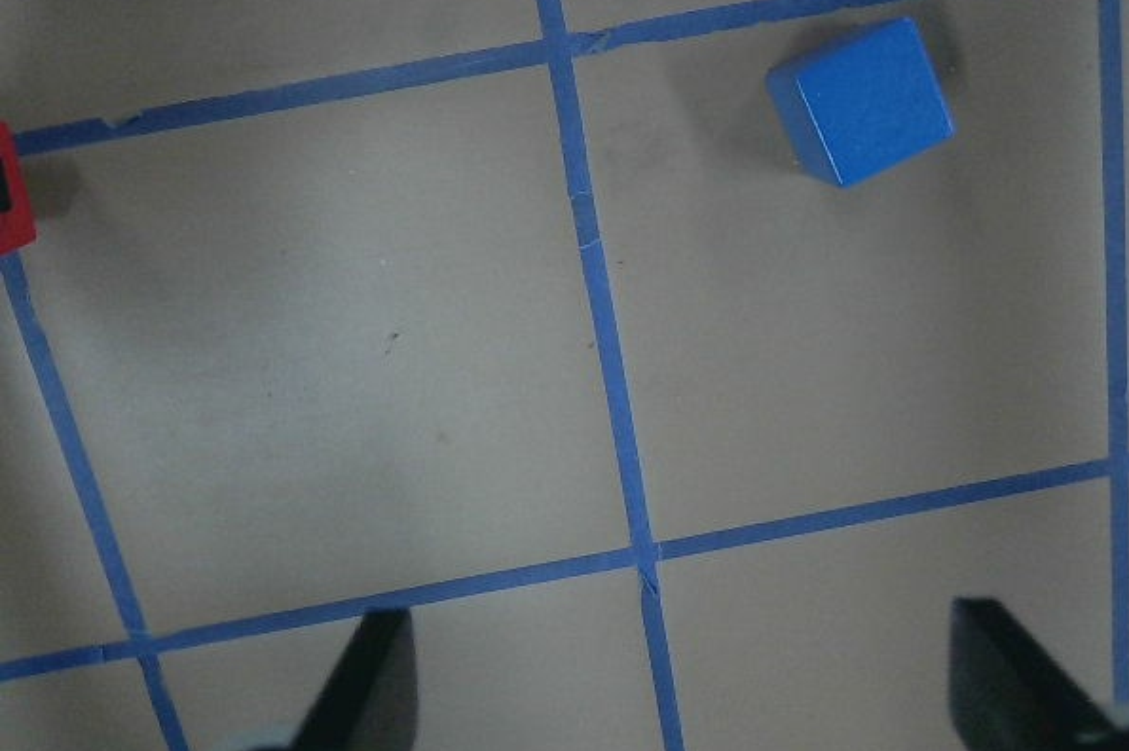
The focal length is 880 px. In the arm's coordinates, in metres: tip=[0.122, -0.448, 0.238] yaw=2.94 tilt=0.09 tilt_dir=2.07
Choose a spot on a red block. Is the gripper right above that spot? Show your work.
Red block: at (19, 230)
Spot straight below the gripper: (607, 337)
Offset right in the picture ≈ -0.243 m
Offset up in the picture ≈ 0.056 m
Picture right, in the arm's axes = (cos(yaw), sin(yaw)) = (cos(2.94), sin(2.94)) = (-0.980, 0.200)
Picture up, in the arm's axes = (-sin(yaw), cos(yaw)) = (-0.200, -0.980)
Move = offset right × picture right + offset up × picture up = -0.243 × (-0.980, 0.200) + 0.056 × (-0.200, -0.980) = (0.227, -0.103) m
Goal = tip + move = (0.122, -0.448) + (0.227, -0.103) = (0.349, -0.551) m
Length of the move = √(0.227² + (-0.103)²) = 0.249 m
Lined up (within 0.02 m)? 0.249 ≥ 0.02, so no
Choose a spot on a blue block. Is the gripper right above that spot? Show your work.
Blue block: at (862, 107)
Spot straight below the gripper: (607, 337)
Offset right in the picture ≈ 0.094 m
Offset up in the picture ≈ 0.099 m
Picture right, in the arm's axes = (cos(yaw), sin(yaw)) = (cos(2.94), sin(2.94)) = (-0.980, 0.200)
Picture up, in the arm's axes = (-sin(yaw), cos(yaw)) = (-0.200, -0.980)
Move = offset right × picture right + offset up × picture up = 0.094 × (-0.980, 0.200) + 0.099 × (-0.200, -0.980) = (-0.112, -0.078) m
Goal = tip + move = (0.122, -0.448) + (-0.112, -0.078) = (0.010, -0.526) m
Length of the move = √((-0.112)² + (-0.078)²) = 0.136 m
Lined up (within 0.02 m)? 0.136 ≥ 0.02, so no
